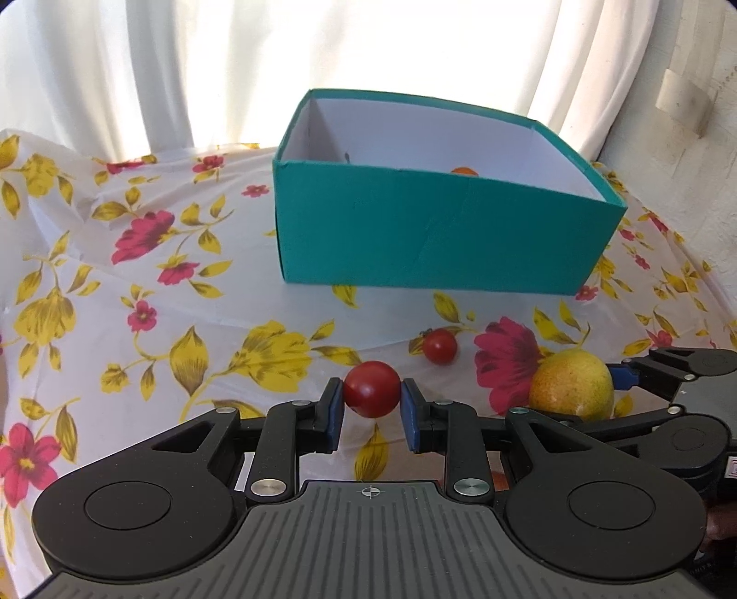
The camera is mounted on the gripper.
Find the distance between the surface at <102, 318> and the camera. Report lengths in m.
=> approximately 0.229 m
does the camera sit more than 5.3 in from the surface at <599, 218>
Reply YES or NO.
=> YES
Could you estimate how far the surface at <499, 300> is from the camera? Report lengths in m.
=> approximately 0.286 m
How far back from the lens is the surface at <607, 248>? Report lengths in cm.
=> approximately 37.2 cm
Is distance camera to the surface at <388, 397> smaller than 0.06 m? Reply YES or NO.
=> NO
